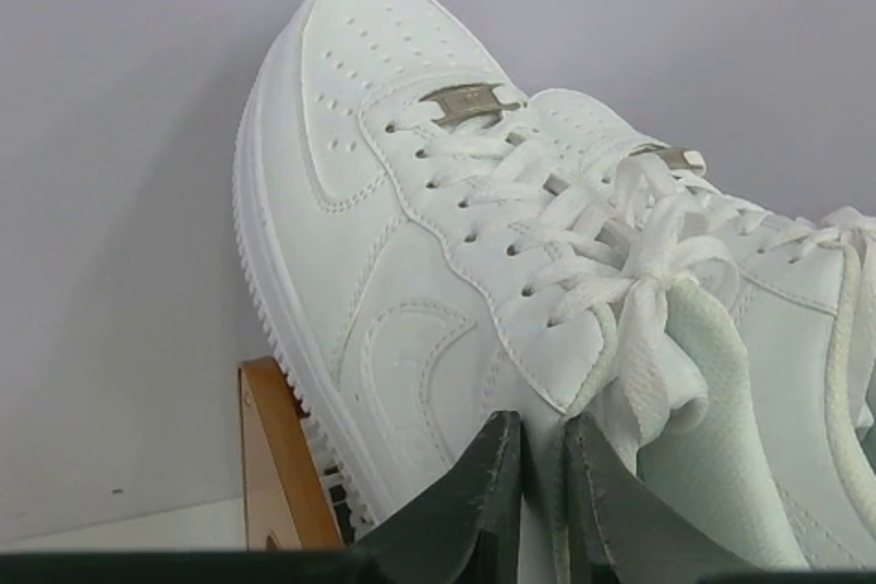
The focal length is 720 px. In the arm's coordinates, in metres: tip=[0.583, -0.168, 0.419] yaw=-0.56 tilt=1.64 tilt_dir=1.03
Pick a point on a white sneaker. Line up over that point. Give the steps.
White sneaker: pixel (438, 286)
Where the gripper would land: (543, 431)
Gap right in the picture ≈ -0.025 m
Gap up in the picture ≈ 0.043 m
Picture right, in the arm's axes = (cos(yaw), sin(yaw)) = (cos(-0.56), sin(-0.56)) = (0.847, -0.531)
Picture up, in the arm's axes = (-sin(yaw), cos(yaw)) = (0.531, 0.847)
Move = gap right × picture right + gap up × picture up = -0.025 × (0.847, -0.531) + 0.043 × (0.531, 0.847) = (0.002, 0.050) m
Target = tip + move = (0.583, -0.168) + (0.002, 0.050) = (0.585, -0.118) m
Distance to move = √(0.002² + 0.050²) = 0.050 m
Lined up to begin with (within 0.02 m)? 0.050 ≥ 0.02, so no
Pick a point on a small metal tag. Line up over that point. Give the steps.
Small metal tag: pixel (461, 102)
Where the gripper would land: (543, 431)
Gap right in the picture ≈ -0.028 m
Gap up in the picture ≈ 0.109 m
Picture right, in the arm's axes = (cos(yaw), sin(yaw)) = (cos(-0.56), sin(-0.56)) = (0.847, -0.531)
Picture up, in the arm's axes = (-sin(yaw), cos(yaw)) = (0.531, 0.847)
Move = gap right × picture right + gap up × picture up = -0.028 × (0.847, -0.531) + 0.109 × (0.531, 0.847) = (0.034, 0.107) m
Target = tip + move = (0.583, -0.168) + (0.034, 0.107) = (0.617, -0.061) m
Distance to move = √(0.034² + 0.107²) = 0.112 m
Lined up to begin with (within 0.02 m)? 0.112 ≥ 0.02, so no
